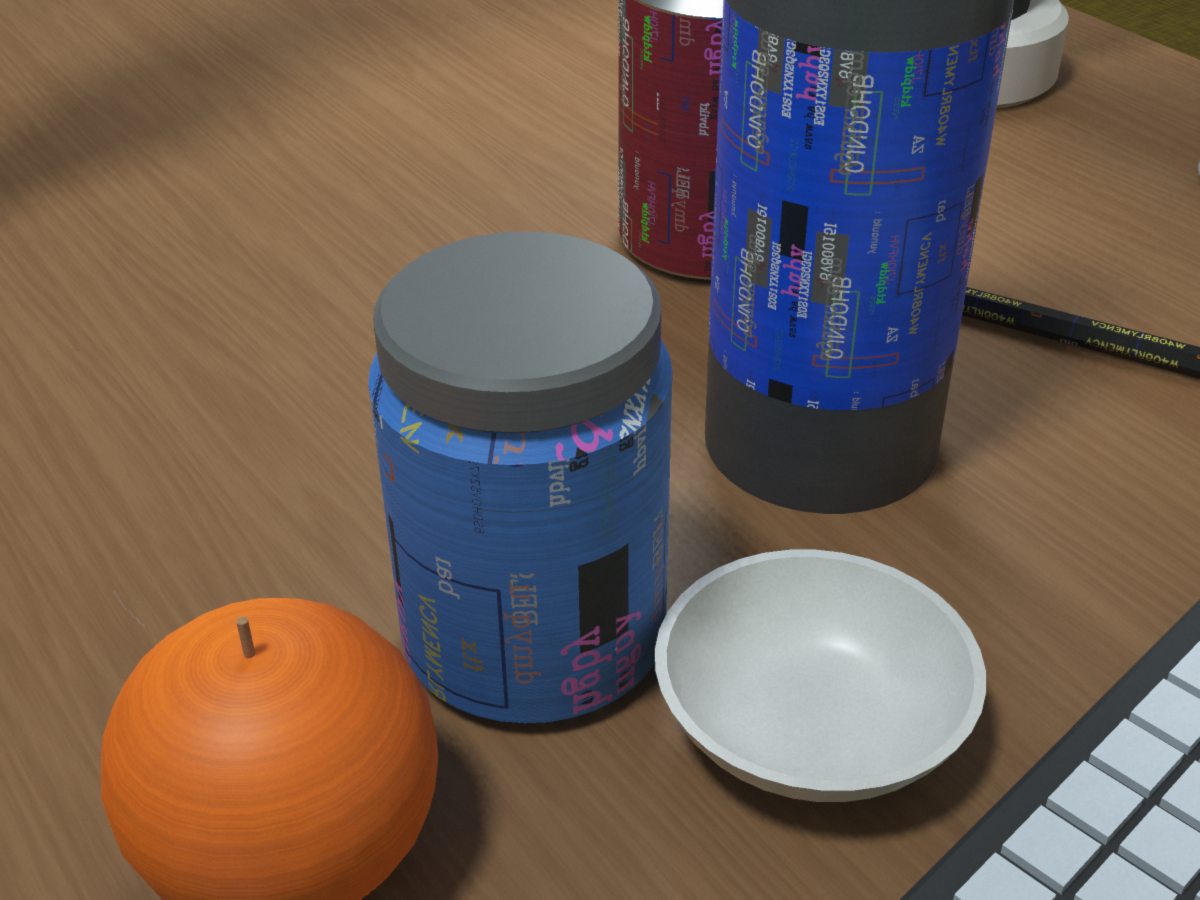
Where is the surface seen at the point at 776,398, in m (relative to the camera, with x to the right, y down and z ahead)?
(0.052, -0.015, 0.442)

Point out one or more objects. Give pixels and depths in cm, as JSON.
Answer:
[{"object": "jar", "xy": [524, 471], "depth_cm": 33.7}]

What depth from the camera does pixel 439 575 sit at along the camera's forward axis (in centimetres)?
36.5

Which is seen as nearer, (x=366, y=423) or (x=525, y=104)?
(x=366, y=423)

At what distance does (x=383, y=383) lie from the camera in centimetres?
35.5

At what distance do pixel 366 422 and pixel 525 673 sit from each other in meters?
0.152

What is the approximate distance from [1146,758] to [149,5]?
64.0 centimetres

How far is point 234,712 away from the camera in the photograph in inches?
12.28

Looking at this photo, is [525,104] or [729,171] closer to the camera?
[729,171]

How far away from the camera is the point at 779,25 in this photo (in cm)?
37.6

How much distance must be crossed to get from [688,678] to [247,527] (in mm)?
152

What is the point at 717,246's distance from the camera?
0.439m

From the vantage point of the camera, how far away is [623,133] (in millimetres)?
553

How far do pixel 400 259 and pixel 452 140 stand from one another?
3.99 inches

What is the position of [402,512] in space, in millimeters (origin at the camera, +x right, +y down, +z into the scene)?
(-48, 15, 363)

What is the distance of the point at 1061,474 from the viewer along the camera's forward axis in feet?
1.563

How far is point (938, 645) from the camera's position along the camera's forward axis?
1.292ft

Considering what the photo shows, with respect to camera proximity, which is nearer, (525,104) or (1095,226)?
(1095,226)
